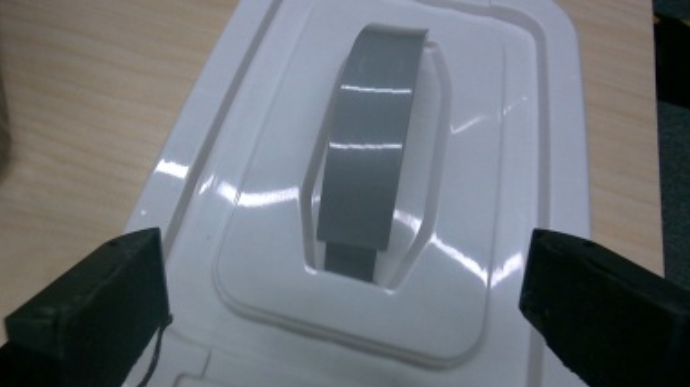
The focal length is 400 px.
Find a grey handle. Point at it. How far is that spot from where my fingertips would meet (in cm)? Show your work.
Where the fingertips would meet: pixel (340, 239), depth ≈ 11.2 cm
Grey handle: pixel (373, 147), depth ≈ 12.8 cm
Forward = object depth - fingertip depth = 12.8 - 11.2 = 1.6 cm
Right of the fingertips ≈ 1.2 cm
Down from the fingertips ≈ -2.9 cm
Total distance = √(forward² + right² + down²) = √(1.6² + 1.2² + (-2.9)²) = 3.5 cm
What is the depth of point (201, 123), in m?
0.18
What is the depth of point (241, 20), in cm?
20.6
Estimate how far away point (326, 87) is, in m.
0.19
